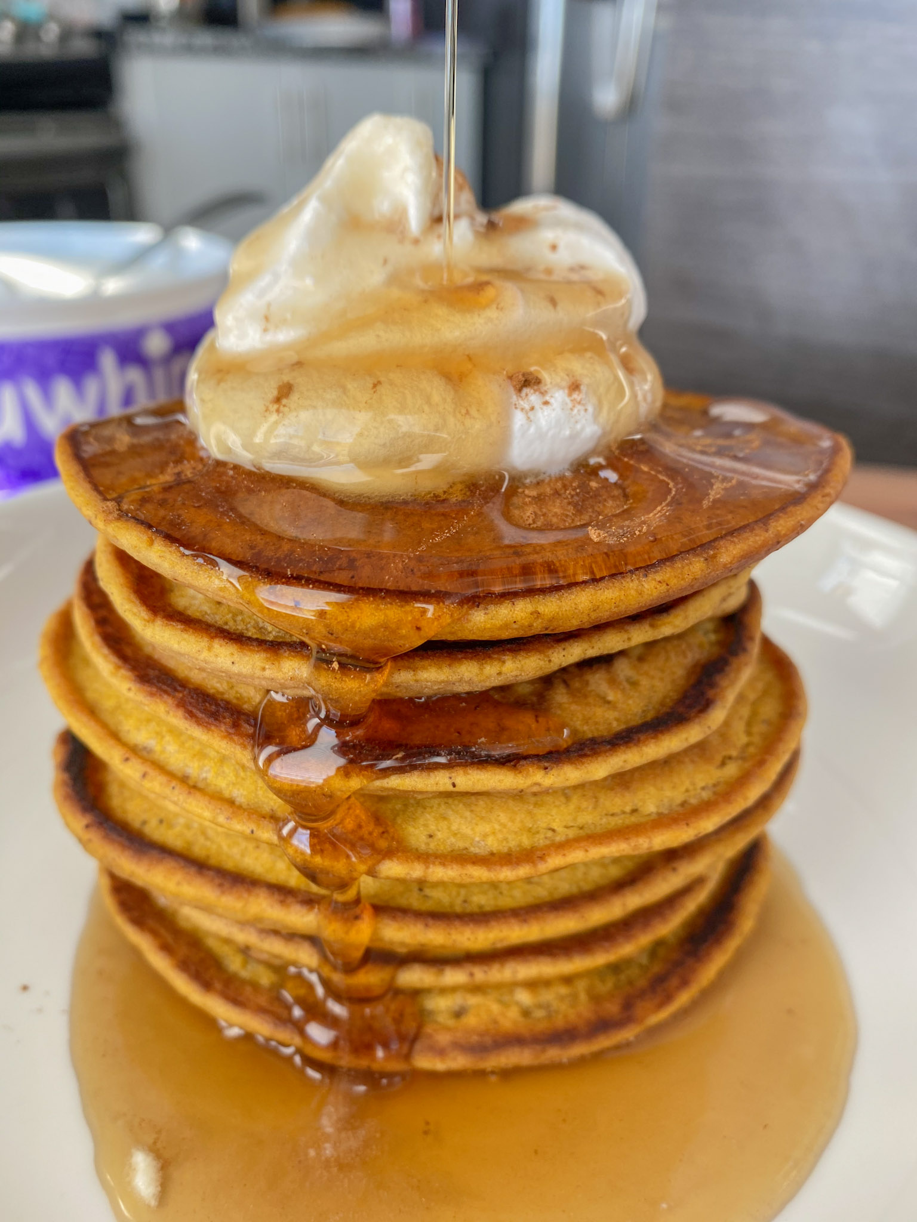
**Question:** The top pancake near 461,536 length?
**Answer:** approx. 4 inches

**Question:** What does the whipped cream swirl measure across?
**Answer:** approx. 2 inches

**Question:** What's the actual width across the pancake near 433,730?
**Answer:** approx. 4 inches

